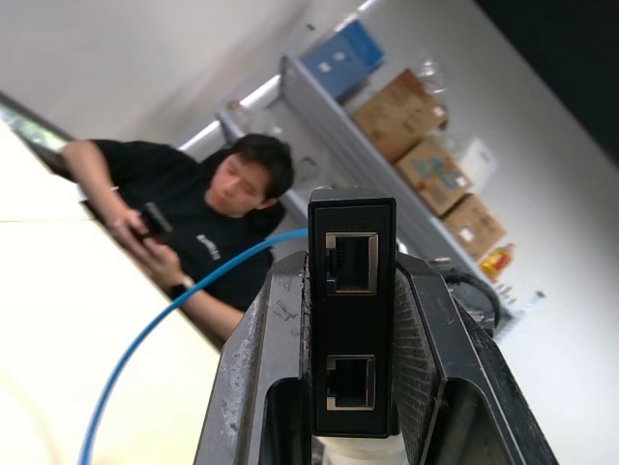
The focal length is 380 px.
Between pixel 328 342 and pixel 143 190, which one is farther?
pixel 143 190

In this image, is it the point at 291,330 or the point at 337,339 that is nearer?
the point at 291,330

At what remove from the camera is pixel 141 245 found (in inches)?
32.03

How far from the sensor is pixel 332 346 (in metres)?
0.089

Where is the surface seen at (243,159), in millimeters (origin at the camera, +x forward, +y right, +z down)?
(1026, -180, -201)

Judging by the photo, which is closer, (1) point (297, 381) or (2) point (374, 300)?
(1) point (297, 381)

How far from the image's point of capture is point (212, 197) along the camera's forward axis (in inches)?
42.07

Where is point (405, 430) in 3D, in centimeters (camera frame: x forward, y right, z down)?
(7.5, 1.9, 3.9)

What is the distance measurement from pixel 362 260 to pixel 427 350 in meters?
0.027

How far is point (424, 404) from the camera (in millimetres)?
65

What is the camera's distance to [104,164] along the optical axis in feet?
3.121

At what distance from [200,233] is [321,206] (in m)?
0.986

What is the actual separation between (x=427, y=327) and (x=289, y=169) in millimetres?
1026

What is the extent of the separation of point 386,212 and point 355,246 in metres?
0.010

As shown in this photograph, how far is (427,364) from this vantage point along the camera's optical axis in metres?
0.064

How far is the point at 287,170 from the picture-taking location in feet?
3.488

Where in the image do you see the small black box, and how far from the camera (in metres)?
(352, 310), 0.088 metres

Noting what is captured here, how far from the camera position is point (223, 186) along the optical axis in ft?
3.418
